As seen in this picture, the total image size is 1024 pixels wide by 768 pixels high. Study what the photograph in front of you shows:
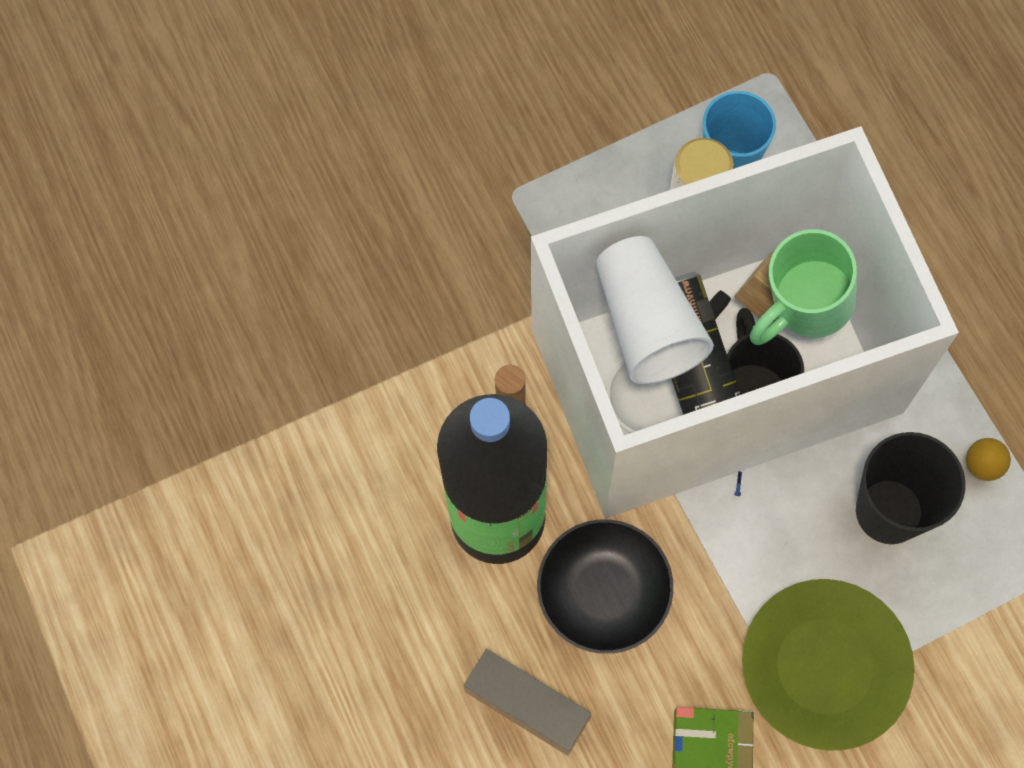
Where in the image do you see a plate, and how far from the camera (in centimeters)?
(828, 664), 151.5 centimeters

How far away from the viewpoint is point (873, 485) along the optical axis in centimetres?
156.7

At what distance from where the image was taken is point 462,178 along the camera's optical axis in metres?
2.619

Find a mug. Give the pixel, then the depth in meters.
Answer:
(809,284), 1.504 meters

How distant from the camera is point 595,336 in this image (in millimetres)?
1618

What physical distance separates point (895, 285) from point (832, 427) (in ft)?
0.504

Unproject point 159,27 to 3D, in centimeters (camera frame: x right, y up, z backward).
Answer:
(-56.5, 57.1, -271.0)

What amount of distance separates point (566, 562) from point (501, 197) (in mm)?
1157

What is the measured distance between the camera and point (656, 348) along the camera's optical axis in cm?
138.7

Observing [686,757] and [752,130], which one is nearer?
[686,757]

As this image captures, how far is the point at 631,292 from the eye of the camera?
1415mm

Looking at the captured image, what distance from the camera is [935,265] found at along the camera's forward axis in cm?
256.3

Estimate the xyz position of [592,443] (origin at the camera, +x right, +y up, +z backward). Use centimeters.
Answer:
(7.0, -5.2, -147.4)

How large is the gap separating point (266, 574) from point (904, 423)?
61.1 centimetres

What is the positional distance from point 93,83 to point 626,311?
1533mm

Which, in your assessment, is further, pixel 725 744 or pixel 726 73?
pixel 726 73

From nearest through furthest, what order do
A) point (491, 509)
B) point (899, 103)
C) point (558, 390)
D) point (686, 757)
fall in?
point (491, 509)
point (686, 757)
point (558, 390)
point (899, 103)

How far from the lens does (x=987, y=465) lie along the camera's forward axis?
153.9 cm

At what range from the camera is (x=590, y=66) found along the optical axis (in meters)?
2.679
